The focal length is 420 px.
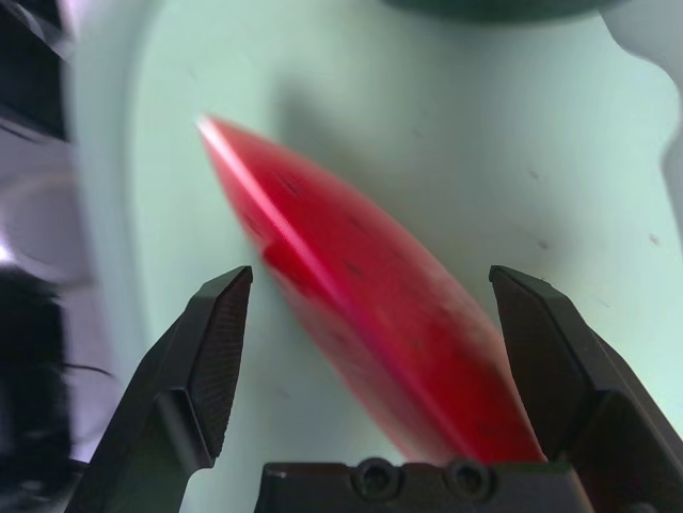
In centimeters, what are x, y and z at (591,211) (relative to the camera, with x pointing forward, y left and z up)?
(13.1, -8.1, 1.4)

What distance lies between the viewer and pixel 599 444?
7.9cm

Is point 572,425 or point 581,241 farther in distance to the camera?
point 581,241

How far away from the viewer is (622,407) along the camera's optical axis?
0.241ft

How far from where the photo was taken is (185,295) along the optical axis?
15.5 centimetres

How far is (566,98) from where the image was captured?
0.13 metres

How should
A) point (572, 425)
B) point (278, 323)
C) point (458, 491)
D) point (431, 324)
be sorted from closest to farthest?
point (458, 491)
point (572, 425)
point (431, 324)
point (278, 323)

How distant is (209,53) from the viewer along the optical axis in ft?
0.52

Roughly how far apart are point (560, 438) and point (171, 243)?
0.446ft

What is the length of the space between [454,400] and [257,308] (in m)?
0.08

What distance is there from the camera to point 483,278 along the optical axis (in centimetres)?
13.7

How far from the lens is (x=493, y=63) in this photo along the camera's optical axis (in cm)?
13.9

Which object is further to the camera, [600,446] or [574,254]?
[574,254]

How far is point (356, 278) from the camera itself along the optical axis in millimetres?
110

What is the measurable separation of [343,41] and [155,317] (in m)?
0.12

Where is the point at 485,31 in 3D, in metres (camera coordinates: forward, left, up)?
(0.139, -0.050, 0.075)

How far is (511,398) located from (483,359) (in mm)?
11

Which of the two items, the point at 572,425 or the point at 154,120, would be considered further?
the point at 154,120

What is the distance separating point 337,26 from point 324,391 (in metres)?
0.13

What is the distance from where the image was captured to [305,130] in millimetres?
150

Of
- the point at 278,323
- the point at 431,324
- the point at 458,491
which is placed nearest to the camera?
the point at 458,491

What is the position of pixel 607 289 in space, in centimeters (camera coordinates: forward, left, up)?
(12.9, -8.5, -1.1)

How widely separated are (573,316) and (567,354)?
1.2 cm
